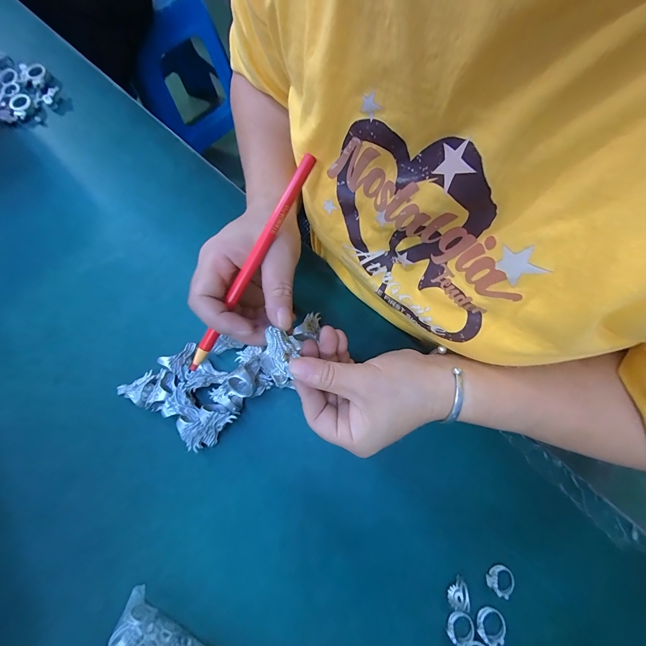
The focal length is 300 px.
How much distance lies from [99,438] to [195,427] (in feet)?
0.342

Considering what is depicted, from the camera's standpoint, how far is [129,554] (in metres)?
0.265

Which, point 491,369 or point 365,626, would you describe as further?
point 365,626

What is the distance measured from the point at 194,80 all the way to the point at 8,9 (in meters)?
0.938

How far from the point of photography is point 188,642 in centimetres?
24.2

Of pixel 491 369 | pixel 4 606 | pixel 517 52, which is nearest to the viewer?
pixel 517 52

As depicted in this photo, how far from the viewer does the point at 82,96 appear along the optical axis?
39.4 centimetres

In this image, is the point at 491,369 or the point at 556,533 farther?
the point at 556,533

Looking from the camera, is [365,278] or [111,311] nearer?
[365,278]

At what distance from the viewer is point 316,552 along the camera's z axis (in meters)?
0.263

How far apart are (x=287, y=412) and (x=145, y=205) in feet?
0.973

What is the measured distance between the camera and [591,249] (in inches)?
4.88

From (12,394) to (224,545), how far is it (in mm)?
262

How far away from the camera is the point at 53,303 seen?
1.094 ft

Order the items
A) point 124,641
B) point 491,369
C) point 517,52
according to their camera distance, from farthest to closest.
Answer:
point 124,641 > point 491,369 > point 517,52

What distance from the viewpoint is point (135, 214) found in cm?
36.4

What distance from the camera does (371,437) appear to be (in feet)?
0.652

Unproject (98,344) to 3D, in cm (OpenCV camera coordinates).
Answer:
(-23.4, 2.3, 31.9)

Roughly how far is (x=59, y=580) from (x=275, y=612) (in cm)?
19.1

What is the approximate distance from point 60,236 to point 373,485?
17.19 inches

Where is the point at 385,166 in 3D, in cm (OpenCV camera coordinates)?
(3.8, -9.5, 18.5)

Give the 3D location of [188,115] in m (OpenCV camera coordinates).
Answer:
(-0.542, -0.838, 1.237)

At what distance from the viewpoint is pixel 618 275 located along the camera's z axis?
0.388 ft
